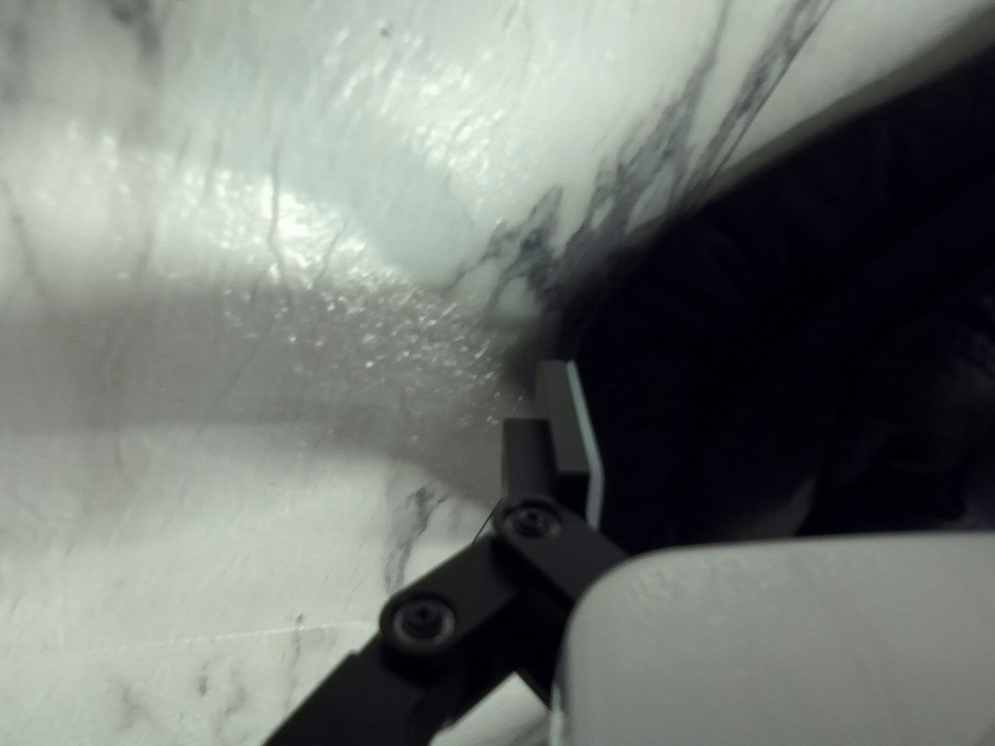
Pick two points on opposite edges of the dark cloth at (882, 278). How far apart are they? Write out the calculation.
Actual size: about 7.9 cm
Edges: (824, 138), (959, 461)
Size in pixels = sqrt((959 - 824)^2 + (461 - 138)^2) = 350 px
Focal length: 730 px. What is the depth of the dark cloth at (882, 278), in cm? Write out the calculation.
Depth = focal length * actual size / size in pixels = 730 * 7.9 / 350 = 16.5 cm
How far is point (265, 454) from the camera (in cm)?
17.7
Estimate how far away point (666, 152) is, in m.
0.16
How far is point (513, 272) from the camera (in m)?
0.17
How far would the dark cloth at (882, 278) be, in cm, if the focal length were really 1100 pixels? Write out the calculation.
Depth = focal length * actual size / size in pixels = 1100 * 7.9 / 350 = 24.8 cm
